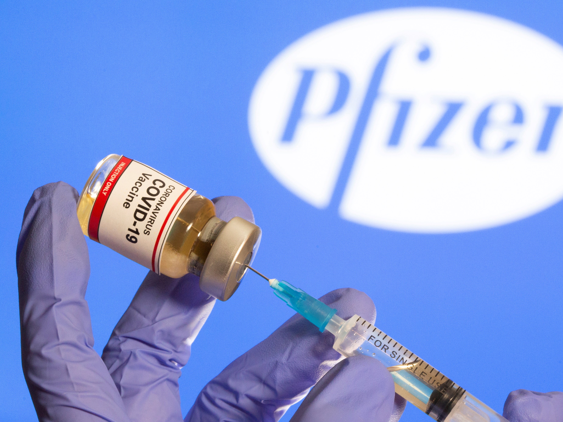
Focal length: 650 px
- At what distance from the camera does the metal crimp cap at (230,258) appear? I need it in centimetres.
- Around 15.7 centimetres
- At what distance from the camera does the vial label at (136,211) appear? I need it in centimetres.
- Around 15.6 centimetres
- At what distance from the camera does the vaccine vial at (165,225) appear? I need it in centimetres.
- Around 15.5 centimetres
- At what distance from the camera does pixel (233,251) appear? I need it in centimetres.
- Around 15.7 centimetres
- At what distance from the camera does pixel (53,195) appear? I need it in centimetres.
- Around 17.4 centimetres
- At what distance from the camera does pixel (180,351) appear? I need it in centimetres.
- Around 20.0 centimetres
